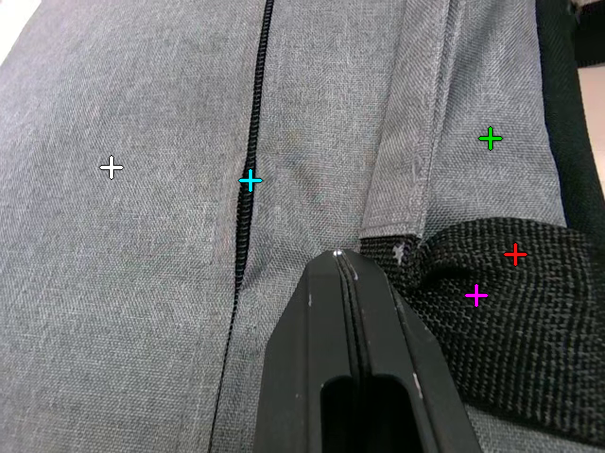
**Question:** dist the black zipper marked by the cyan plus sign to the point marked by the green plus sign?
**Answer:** 6.9 cm

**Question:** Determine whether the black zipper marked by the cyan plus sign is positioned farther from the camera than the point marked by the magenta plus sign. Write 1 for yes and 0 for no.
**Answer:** 1

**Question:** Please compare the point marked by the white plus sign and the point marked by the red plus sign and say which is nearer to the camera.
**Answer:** the point marked by the red plus sign

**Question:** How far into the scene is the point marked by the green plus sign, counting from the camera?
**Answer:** 10.3 cm

